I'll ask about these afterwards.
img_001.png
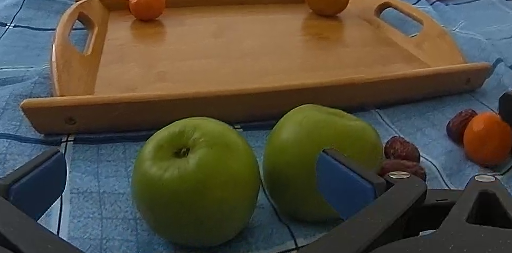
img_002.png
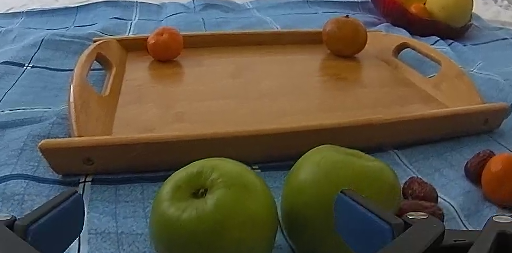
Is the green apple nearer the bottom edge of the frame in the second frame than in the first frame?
yes
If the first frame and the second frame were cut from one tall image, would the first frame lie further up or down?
down
